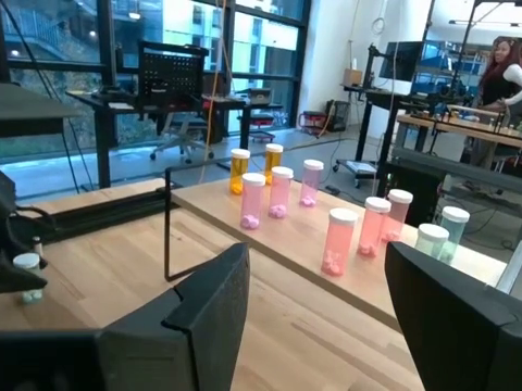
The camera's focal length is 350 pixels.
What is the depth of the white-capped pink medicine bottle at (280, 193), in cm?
45.3
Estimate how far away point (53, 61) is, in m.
3.188
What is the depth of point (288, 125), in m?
5.471
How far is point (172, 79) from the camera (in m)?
2.304
